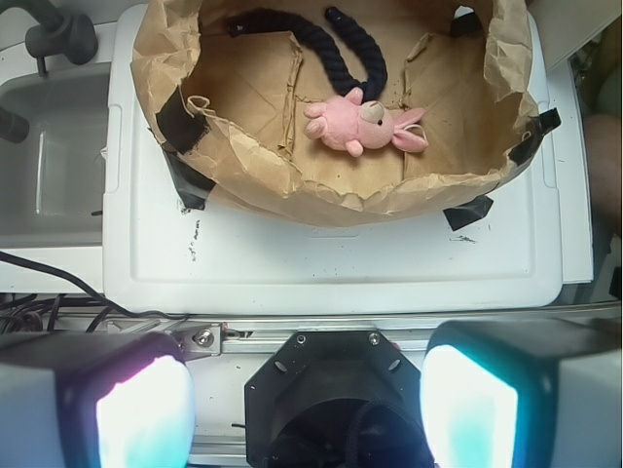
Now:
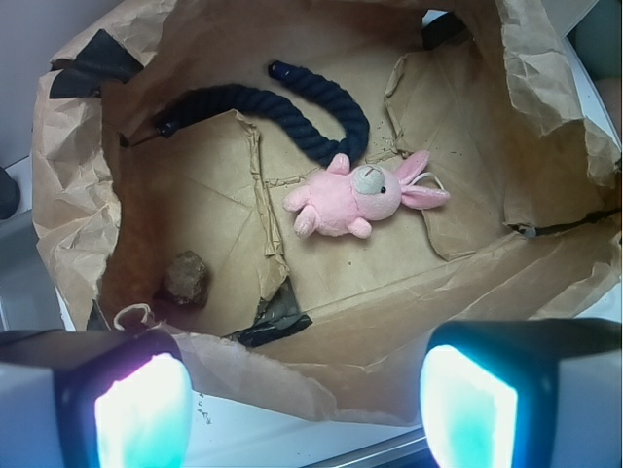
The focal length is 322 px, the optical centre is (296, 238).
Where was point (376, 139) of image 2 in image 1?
[389, 92]
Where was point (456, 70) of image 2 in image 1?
[467, 59]
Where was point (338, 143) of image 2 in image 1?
[359, 83]
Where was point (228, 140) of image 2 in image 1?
[277, 55]
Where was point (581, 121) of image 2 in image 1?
[522, 93]
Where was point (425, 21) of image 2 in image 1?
[456, 15]
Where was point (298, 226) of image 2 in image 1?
[310, 126]
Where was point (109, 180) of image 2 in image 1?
[198, 33]
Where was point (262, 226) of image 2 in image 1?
[282, 126]
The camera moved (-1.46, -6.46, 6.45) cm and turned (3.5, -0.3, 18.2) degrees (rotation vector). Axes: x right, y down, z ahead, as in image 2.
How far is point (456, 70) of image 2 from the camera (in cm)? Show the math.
In image 1: (467, 59)
Lens distortion: too large to triangulate
Depth by eye ≈ 22.4 cm
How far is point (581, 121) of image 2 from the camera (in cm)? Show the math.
In image 1: (522, 93)
Lens distortion: too large to triangulate
Depth by eye ≈ 12.1 cm
